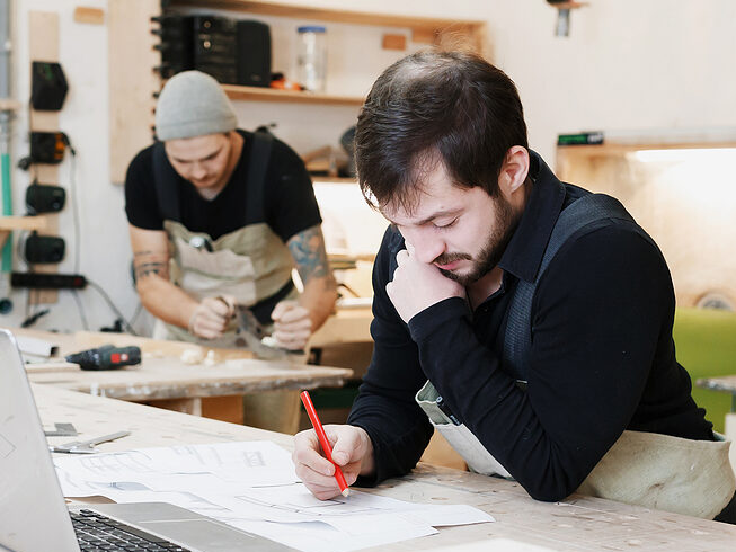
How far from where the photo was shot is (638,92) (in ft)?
19.7

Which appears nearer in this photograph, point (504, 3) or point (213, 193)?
point (213, 193)

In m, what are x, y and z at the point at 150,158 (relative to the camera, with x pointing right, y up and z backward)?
(-0.66, 0.36, -4.11)

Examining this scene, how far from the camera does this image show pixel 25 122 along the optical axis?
17.9ft

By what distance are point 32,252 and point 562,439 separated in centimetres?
403

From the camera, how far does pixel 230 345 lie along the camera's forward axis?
387 cm

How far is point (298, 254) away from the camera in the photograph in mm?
3943

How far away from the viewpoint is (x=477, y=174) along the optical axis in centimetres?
168

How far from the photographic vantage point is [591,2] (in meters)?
6.16

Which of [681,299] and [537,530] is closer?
[537,530]

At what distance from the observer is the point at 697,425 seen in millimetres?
1901

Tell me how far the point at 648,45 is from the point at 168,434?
424 cm

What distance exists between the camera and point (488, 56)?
6.58 metres

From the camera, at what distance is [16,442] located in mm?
1229

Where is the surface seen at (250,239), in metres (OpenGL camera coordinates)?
(-0.35, 0.11, -4.02)

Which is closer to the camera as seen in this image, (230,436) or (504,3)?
(230,436)

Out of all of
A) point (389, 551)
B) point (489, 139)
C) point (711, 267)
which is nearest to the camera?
point (389, 551)

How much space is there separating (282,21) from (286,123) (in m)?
0.44

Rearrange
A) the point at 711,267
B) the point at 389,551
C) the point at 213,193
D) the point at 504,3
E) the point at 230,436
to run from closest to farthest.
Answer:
the point at 389,551, the point at 230,436, the point at 213,193, the point at 711,267, the point at 504,3

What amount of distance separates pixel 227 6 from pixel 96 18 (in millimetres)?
555

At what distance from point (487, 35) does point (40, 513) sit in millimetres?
5519

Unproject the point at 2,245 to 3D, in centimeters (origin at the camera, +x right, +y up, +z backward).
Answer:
(-146, 13, -540)

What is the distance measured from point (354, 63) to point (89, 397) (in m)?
3.93
